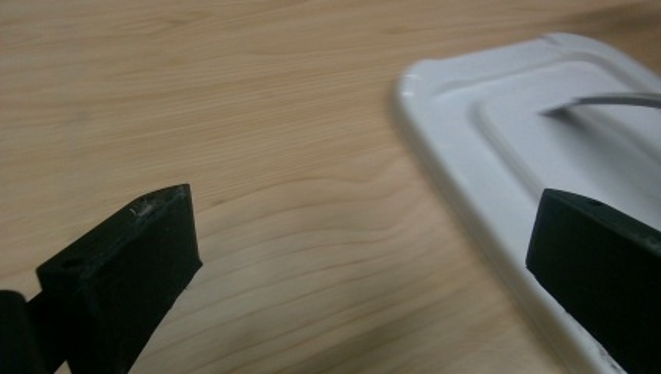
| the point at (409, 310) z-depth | 12.6 cm |
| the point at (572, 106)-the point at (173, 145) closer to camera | The point at (173, 145) |
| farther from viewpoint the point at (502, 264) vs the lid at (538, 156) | The lid at (538, 156) |
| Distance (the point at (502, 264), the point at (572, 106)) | 12.5 cm |
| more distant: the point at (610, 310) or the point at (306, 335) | The point at (306, 335) |
